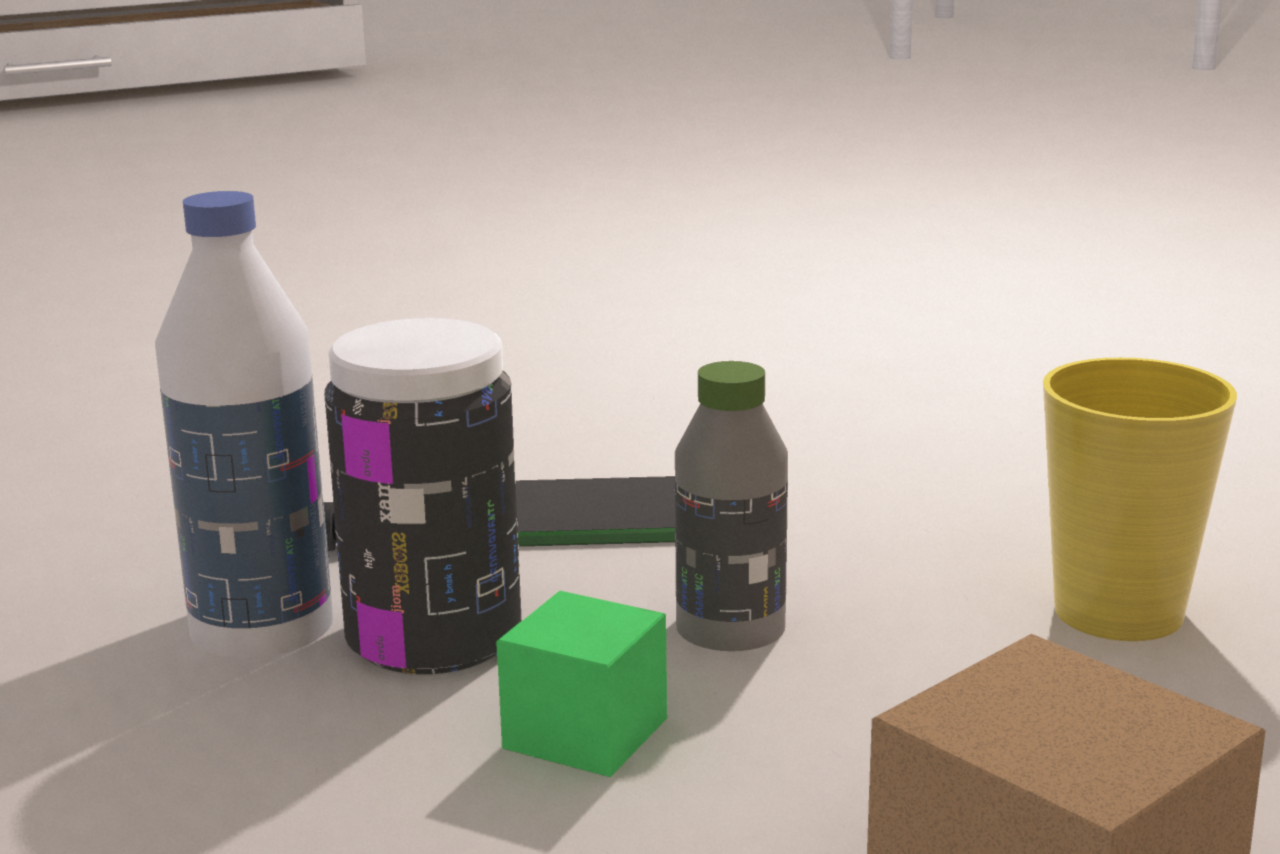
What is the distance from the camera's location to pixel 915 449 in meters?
1.034

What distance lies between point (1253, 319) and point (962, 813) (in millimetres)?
788

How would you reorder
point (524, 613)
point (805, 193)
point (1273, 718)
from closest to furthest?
point (1273, 718), point (524, 613), point (805, 193)

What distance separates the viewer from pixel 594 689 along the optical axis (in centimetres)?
69.8

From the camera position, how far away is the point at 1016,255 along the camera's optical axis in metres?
1.421

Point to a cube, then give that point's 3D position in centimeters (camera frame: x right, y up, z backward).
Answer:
[583, 682], at (-2.2, -10.1, -69.9)

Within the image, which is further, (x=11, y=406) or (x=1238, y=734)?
(x=11, y=406)

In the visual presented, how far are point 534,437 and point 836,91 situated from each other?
1155 mm

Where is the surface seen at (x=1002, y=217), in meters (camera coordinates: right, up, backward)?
(0.313, 0.181, -1.535)

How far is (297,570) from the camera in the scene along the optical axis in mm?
804

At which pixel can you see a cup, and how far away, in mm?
(1130, 489), 775 mm

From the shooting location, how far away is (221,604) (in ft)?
2.625

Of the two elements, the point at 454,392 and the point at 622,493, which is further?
the point at 622,493

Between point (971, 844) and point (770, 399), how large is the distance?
569 mm

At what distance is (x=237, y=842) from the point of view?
67.2 centimetres

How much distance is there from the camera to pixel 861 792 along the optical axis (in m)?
0.697

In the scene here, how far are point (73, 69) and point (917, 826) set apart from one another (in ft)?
5.592

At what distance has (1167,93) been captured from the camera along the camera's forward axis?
2058 mm

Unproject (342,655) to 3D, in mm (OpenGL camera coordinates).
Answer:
(-136, -104, -809)
